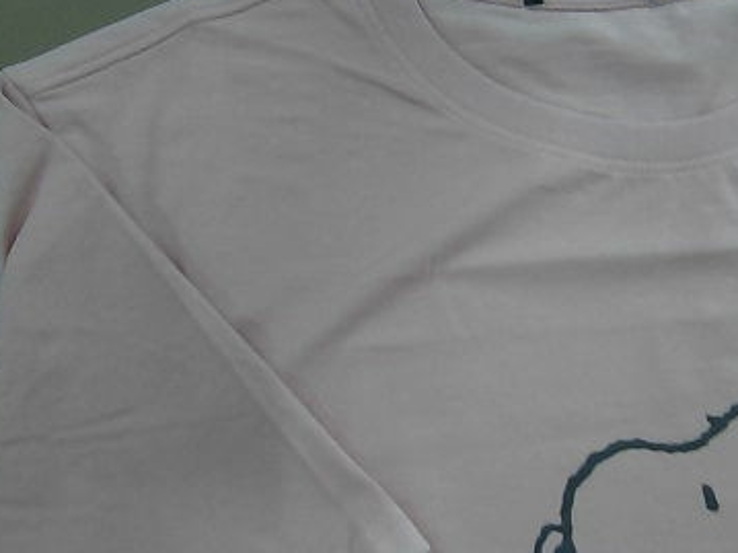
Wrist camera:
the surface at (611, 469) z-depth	0.30 metres
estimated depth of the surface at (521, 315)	0.32 metres
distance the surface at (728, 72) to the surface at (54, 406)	0.27 metres
